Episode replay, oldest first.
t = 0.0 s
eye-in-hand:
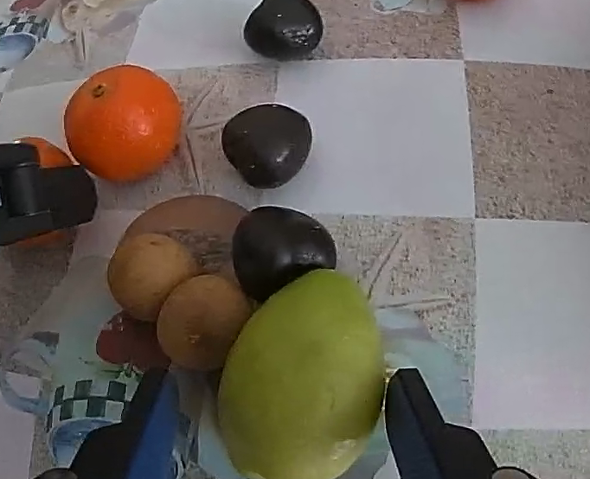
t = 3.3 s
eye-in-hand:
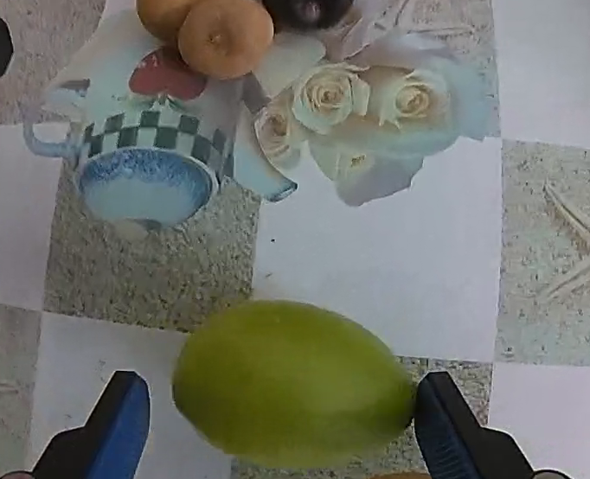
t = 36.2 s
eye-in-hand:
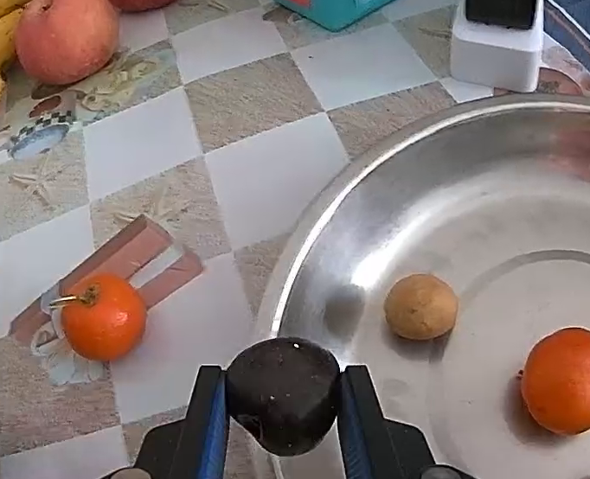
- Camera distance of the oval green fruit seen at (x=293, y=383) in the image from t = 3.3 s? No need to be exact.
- 4 inches
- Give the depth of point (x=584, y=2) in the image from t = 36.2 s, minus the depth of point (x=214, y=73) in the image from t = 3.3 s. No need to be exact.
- 6 inches
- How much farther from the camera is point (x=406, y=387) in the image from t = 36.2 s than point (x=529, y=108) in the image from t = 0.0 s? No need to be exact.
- 1 inch
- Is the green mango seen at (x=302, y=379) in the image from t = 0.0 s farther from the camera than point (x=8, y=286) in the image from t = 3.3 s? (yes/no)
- No
